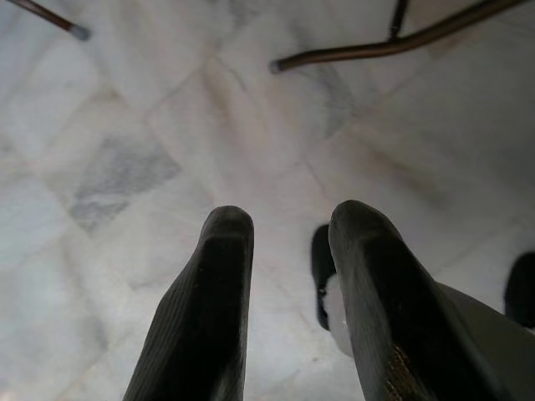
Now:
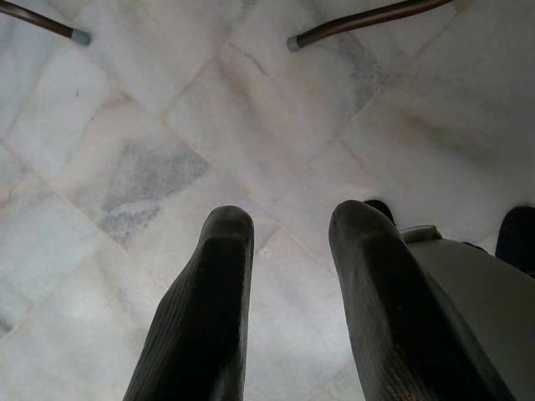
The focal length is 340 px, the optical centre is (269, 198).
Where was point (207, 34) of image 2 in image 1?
[198, 47]
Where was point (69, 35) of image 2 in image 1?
[69, 29]
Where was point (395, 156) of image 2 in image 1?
[357, 186]
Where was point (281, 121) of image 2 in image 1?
[254, 137]
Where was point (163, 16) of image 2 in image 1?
[159, 24]
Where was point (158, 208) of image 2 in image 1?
[127, 203]
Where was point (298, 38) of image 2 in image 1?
[280, 61]
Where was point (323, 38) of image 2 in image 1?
[302, 65]
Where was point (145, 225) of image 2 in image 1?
[112, 218]
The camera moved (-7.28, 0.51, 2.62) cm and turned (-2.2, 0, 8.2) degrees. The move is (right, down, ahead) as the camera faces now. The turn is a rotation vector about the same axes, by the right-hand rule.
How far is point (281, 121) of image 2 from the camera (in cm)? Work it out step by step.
Same point in image 1: (254, 137)
Lens distortion: small
Corrected for the turn = (254, 137) rotated by (2.2, 0, -8.2) degrees = (244, 126)
Parallax in x = 244 − 281 = -37 px
Pixels from centre = 244 − 269 = -25 px
Depth = (focal length × move right − pixels from centre × move ahead) ÷ parallax = (340 × (-7.28) − (-25) × 2.62) ÷ (-37) = (-2475.2 − (-65.5)) ÷ (-37) = -2409.7 ÷ (-37) = 65.1 cm
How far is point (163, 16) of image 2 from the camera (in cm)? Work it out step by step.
Same point in image 1: (159, 24)
Lens distortion: small
Corrected for the turn = (159, 24) rotated by (2.2, 0, -8.2) degrees = (132, 25)
Parallax in x = 132 − 163 = -31 px
Pixels from centre = 132 − 269 = -137 px
Depth = (focal length × move right − pixels from centre × move ahead) ÷ parallax = (340 × (-7.28) − (-137) × 2.62) ÷ (-31) = (-2475.2 − (-358.94)) ÷ (-31) = -2116.26 ÷ (-31) = 68.3 cm
